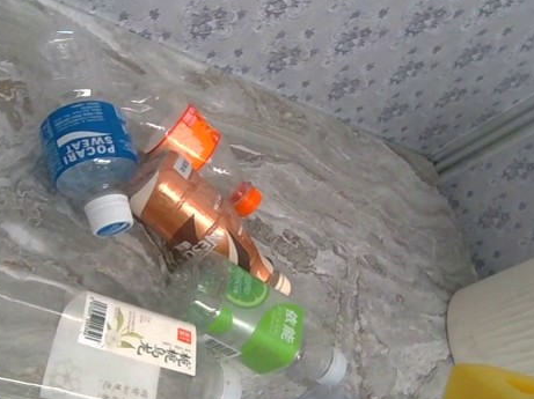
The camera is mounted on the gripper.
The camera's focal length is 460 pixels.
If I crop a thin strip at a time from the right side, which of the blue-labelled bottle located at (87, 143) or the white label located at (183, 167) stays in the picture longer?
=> The blue-labelled bottle.
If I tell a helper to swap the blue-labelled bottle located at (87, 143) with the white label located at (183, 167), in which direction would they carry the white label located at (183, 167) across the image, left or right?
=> Left.
